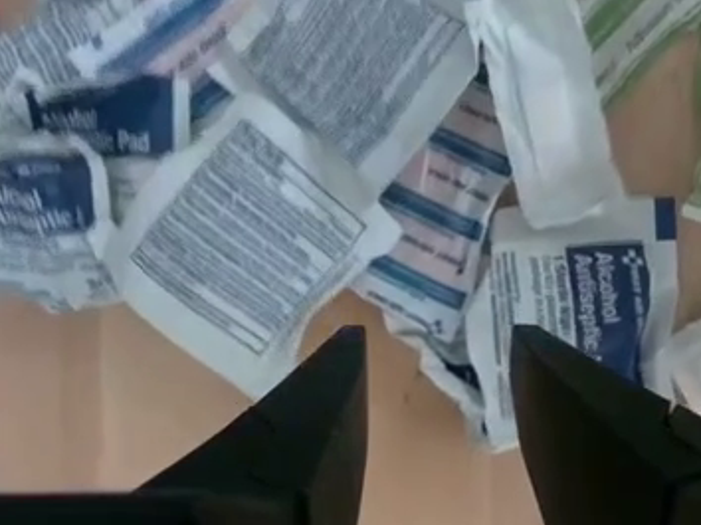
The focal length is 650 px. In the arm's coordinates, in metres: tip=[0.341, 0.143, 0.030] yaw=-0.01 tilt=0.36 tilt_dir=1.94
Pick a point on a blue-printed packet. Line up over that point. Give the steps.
Blue-printed packet: at (583, 276)
Spot straight below the gripper: (463, 330)
Error right in the picture: about 0.026 m
Error up in the picture: about 0.013 m
Picture right, in the arm's axes = (cos(yaw), sin(yaw)) = (cos(-0.01), sin(-0.01)) = (1.000, -0.010)
Picture up, in the arm's axes = (-sin(yaw), cos(yaw)) = (0.010, 1.000)
Move = error right * picture right + error up * picture up = 0.026 * (1.000, -0.010) + 0.013 * (0.010, 1.000) = (0.026, 0.013) m
New position = tip + move = (0.341, 0.143) + (0.026, 0.013) = (0.367, 0.156) m
Length of the move = sqrt(0.026^2 + 0.013^2) = 0.029 m
Already lined up (within 0.02 m)? 0.029 >= 0.02, so no
